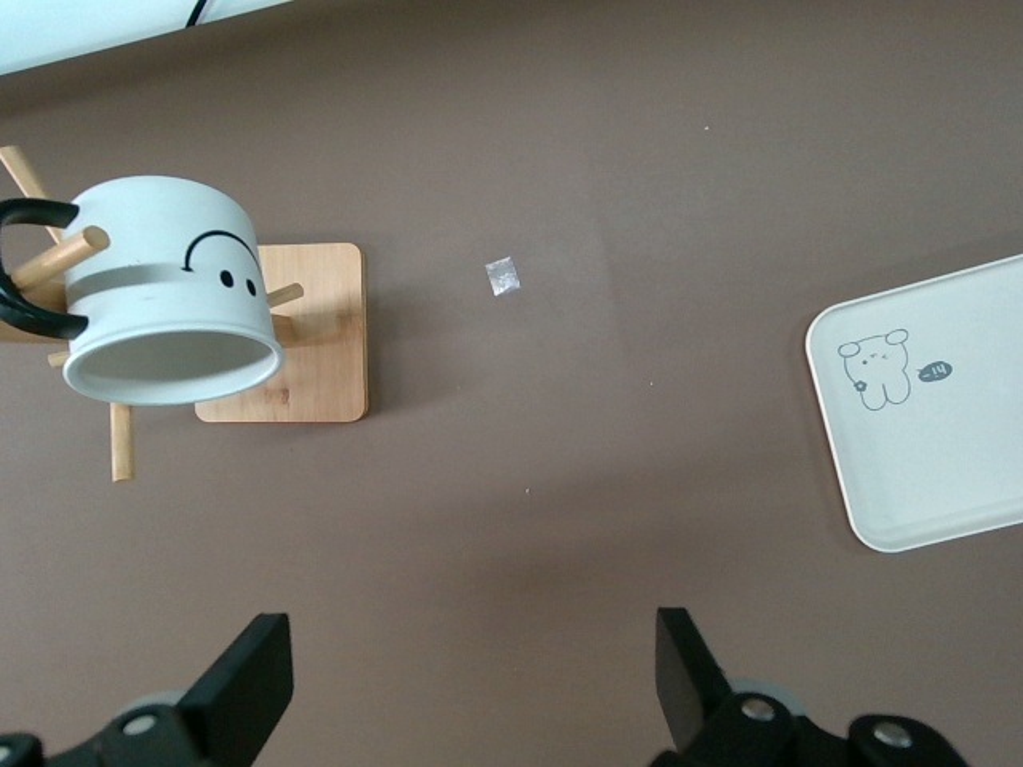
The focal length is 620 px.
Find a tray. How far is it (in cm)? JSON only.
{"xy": [915, 363], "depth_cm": 52.7}
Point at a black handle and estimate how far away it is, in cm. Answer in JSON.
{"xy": [29, 318], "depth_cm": 24.9}
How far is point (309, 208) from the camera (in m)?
0.561
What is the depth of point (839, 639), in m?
0.541
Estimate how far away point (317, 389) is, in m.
0.557
